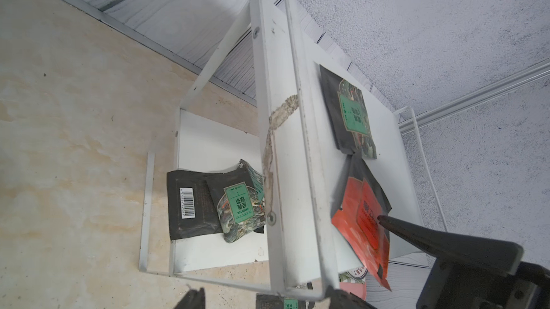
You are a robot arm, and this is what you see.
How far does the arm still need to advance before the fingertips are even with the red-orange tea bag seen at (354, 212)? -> 2.6 inches.
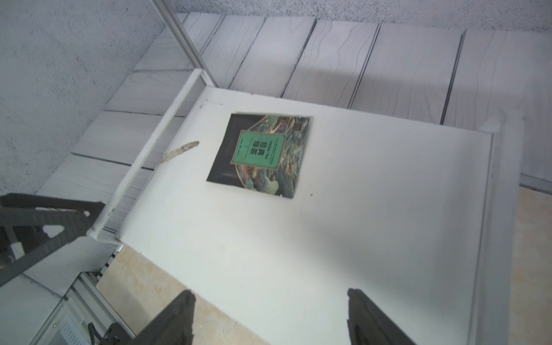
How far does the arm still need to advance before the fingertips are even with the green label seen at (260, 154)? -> 4.6 inches.
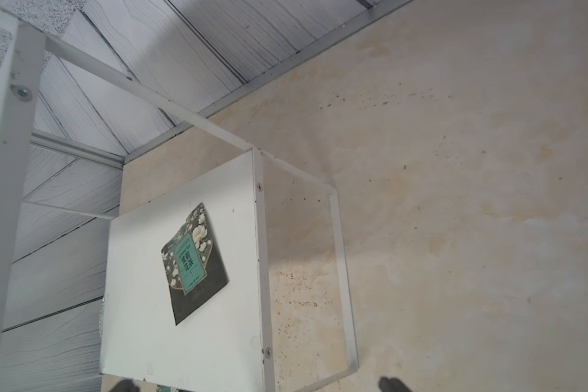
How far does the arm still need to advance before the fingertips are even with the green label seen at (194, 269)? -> 7.1 inches.
